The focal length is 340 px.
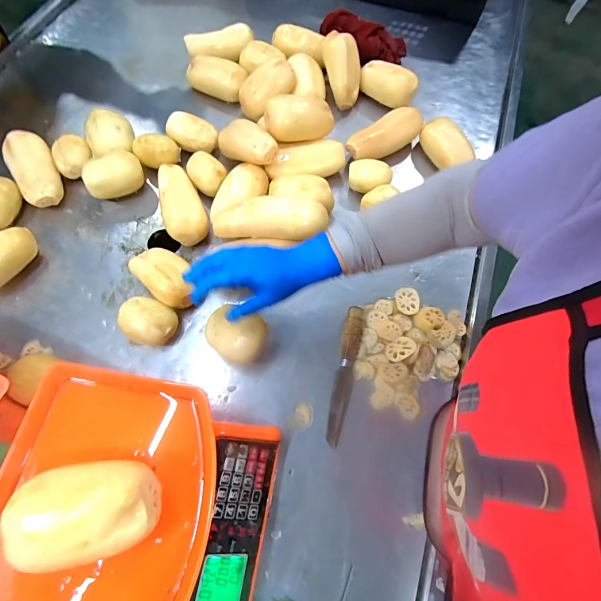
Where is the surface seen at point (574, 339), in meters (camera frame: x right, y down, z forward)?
(0.161, 0.023, 0.202)

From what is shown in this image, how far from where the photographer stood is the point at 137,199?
649 mm

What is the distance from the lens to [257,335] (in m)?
0.48

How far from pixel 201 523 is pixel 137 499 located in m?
0.08

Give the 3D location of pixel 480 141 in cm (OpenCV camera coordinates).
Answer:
(37.4, -33.2, 71.3)

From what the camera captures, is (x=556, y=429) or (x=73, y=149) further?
(x=73, y=149)

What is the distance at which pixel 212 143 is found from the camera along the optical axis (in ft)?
2.13

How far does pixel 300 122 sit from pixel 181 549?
2.031 ft

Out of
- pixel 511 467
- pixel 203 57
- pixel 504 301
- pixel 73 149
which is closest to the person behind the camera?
pixel 511 467

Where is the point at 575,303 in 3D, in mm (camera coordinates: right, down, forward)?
(165, 2, 205)

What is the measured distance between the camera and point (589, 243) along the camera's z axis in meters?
0.21

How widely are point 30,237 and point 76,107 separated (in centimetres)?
34.1

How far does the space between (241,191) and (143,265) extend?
0.20 m

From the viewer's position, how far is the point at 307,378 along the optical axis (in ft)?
1.71

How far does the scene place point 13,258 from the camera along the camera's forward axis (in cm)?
53.9

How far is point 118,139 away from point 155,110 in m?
0.17

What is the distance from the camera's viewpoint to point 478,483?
235 millimetres

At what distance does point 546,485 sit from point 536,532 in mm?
27

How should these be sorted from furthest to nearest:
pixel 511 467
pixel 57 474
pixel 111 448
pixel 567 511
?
pixel 111 448, pixel 57 474, pixel 511 467, pixel 567 511

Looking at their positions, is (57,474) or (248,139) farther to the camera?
(248,139)

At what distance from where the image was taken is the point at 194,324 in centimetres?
54.8

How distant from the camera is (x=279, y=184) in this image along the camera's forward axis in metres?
0.60

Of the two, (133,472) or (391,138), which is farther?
(391,138)
